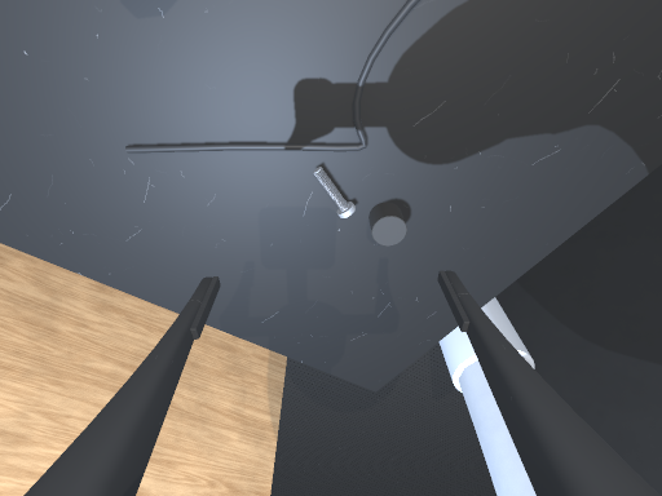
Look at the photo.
(1) Answer this for the image: pixel (494, 118) closer to the camera than pixel (327, 486)?
a. No
b. Yes
Solution: b. Yes
(2) Is the bolt at (335, 193) in excess of 62 centimeters from the lens?
a. No
b. Yes
Solution: a. No
(3) the camera and the cylinder at (387, 224) less than 11 centimeters apart?
a. No
b. Yes
Solution: a. No
(4) Pick the farther one: pixel (426, 470) or pixel (444, 246).
a. pixel (444, 246)
b. pixel (426, 470)
Solution: b. pixel (426, 470)
(5) If you measured from the camera, would pixel (565, 220) or pixel (216, 457) be closer?
a. pixel (565, 220)
b. pixel (216, 457)
Solution: a. pixel (565, 220)
